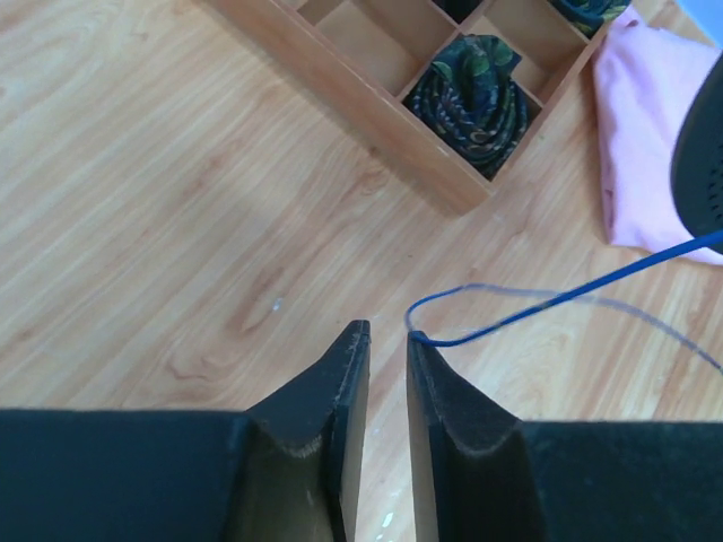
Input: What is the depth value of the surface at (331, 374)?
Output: 10.3 cm
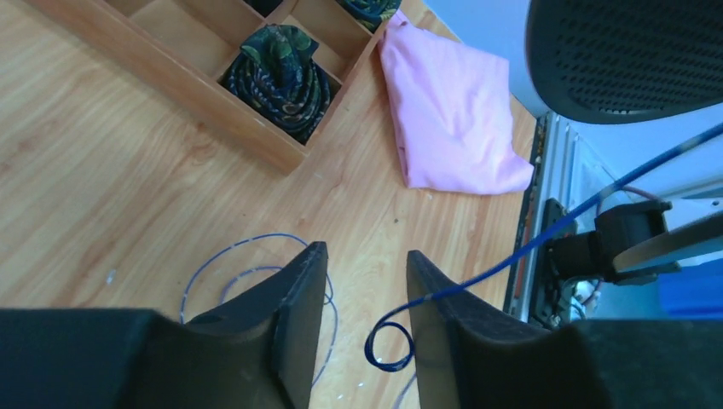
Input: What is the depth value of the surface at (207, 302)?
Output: 26.6 cm
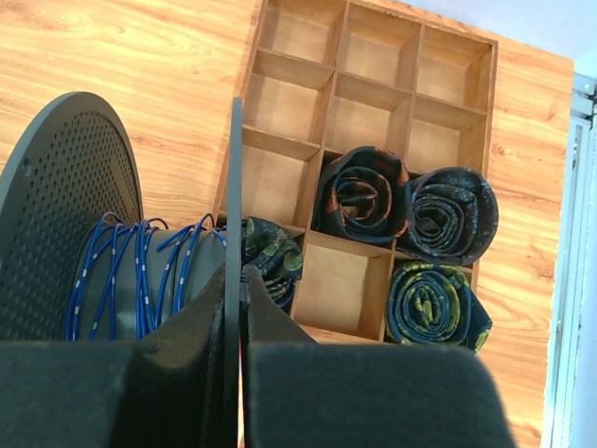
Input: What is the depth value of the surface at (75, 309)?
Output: 13.8 cm
